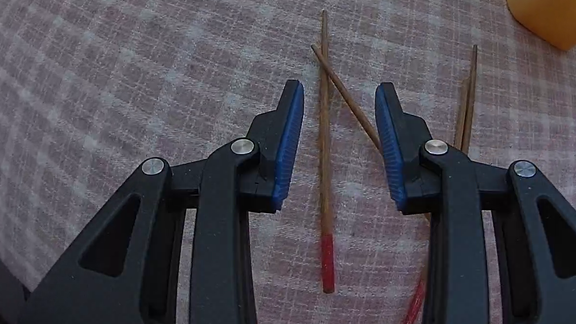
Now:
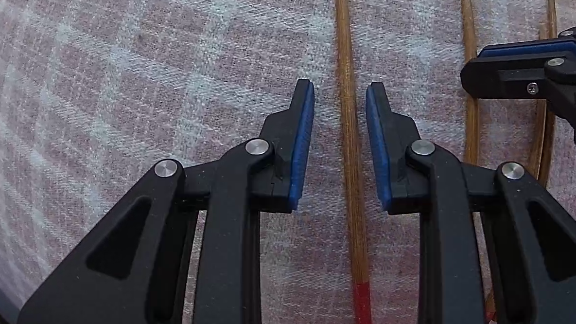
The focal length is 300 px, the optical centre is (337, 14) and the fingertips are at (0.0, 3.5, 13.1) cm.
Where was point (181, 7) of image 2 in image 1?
[221, 50]
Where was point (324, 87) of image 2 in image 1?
[309, 105]
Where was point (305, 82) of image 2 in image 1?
[293, 85]
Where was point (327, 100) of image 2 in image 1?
[311, 114]
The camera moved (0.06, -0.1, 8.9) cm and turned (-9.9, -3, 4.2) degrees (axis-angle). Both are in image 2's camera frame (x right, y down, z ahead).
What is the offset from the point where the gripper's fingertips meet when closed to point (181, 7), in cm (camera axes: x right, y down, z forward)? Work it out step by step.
Same point in image 1: (221, 50)
Lens distortion: too large to triangulate
Estimated depth ≈ 13.3 cm
Right of the camera ≈ -7.7 cm
Down from the camera ≈ -0.4 cm
From the fingertips = (right, down, depth) - fingertips = (-7.7, -0.4, 13.3) - (0.0, 3.5, 13.1) = (-7.7, -3.9, 0.2) cm
Between the fingers? no
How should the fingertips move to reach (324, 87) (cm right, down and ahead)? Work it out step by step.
Same point in image 1: (309, 105)
Lens distortion: too large to triangulate
Estimated depth ≈ 12.8 cm
Right of the camera = (x - centre x) · depth / focal length = (324 - 337) · 12.8 / 300 = -0.6 cm
Down from the camera = (y - centre y) · depth / focal length = (87 - 14) · 12.8 / 300 = 3.1 cm
From the fingertips = (right, down, depth) - fingertips = (-0.6, 3.1, 12.8) - (0.0, 3.5, 13.1) = (-0.6, -0.4, -0.3) cm
Between the fingers? yes
